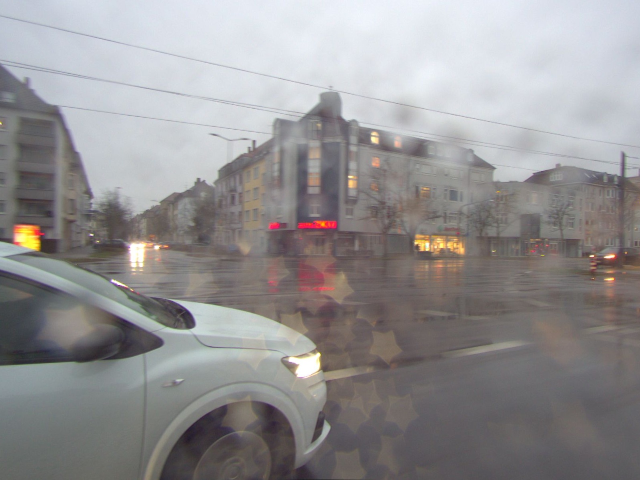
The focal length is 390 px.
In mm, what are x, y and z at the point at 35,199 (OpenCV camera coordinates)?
(-29622, -4087, 41780)

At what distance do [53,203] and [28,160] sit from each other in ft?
14.9

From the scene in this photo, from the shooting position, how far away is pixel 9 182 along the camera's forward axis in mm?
40033

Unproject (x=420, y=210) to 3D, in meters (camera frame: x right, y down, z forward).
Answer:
(14.57, -4.18, 56.72)

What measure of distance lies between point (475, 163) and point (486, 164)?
223 cm

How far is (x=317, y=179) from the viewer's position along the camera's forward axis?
1859 inches

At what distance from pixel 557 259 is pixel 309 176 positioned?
2967 centimetres

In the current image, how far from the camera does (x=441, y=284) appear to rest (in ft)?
44.9

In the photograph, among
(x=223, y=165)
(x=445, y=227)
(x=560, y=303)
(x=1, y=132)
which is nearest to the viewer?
(x=560, y=303)

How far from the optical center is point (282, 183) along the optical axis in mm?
49297

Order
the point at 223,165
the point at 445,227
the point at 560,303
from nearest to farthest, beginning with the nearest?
the point at 560,303 < the point at 223,165 < the point at 445,227

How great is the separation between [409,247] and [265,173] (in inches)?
905

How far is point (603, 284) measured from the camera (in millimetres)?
20018

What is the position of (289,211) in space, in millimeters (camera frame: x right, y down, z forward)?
(-3704, -3270, 47651)

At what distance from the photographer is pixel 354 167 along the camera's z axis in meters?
48.9

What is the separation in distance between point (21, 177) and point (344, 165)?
3473 centimetres

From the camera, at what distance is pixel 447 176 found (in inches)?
2318

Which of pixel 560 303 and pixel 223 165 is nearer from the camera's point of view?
pixel 560 303

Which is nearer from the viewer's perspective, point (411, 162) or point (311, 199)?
point (311, 199)

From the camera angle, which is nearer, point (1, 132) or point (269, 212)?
point (1, 132)

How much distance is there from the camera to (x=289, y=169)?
157 feet

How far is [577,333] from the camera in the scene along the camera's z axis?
6.69 m

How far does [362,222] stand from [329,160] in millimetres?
8704
